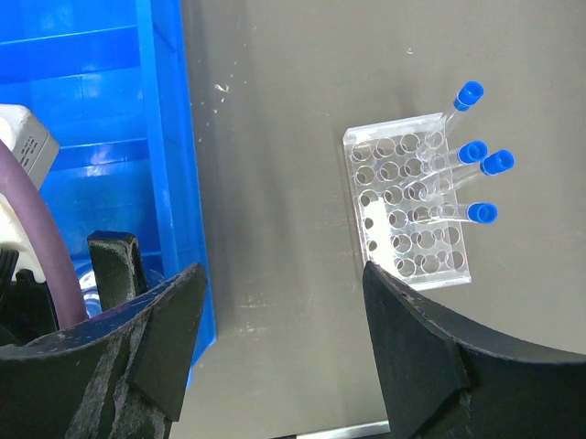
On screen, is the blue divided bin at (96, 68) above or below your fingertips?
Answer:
Above.
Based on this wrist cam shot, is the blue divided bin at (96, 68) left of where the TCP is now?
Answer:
Yep.
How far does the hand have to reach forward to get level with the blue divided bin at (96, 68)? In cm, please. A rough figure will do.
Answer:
22 centimeters.
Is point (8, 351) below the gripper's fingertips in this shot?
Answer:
Yep.
